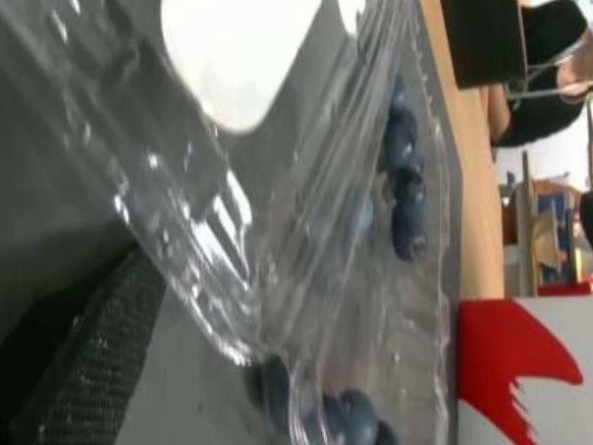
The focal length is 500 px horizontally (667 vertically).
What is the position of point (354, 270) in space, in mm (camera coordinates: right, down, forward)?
(26, 16, 219)

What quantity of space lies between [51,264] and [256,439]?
0.078 metres

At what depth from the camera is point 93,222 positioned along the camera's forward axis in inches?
4.32

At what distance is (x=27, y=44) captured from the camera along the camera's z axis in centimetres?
9.9

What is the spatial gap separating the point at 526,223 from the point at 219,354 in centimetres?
153.2

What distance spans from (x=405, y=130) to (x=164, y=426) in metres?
0.187

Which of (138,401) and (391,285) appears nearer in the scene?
(138,401)

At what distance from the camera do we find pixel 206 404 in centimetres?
13.7

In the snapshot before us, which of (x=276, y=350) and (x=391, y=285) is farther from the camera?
(x=391, y=285)

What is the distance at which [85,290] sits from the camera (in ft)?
0.304

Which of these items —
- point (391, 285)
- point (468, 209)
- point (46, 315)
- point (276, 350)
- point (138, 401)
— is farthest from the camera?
point (468, 209)

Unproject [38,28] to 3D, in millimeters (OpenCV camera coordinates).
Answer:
(-52, -30, 101)

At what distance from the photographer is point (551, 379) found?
362 millimetres

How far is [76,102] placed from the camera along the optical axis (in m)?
0.108

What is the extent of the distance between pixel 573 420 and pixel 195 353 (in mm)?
314

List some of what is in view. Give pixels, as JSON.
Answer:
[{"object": "lid", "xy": [250, 28]}]

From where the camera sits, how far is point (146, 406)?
11.9cm

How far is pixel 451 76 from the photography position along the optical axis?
531mm
